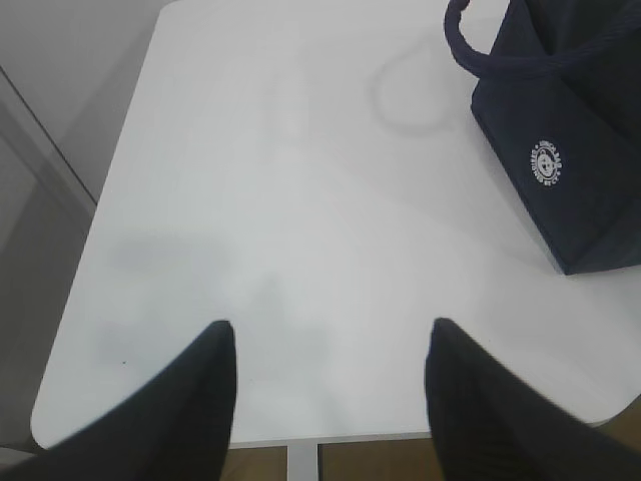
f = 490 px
Query: Laying a cloth over one half of the frame, left or right, which half leaves the round white logo covered?
Result: Right
Query: Splitting the photo into two halves along a vertical line through the gripper, is the round white logo missing from the left or right part?
Result: Left
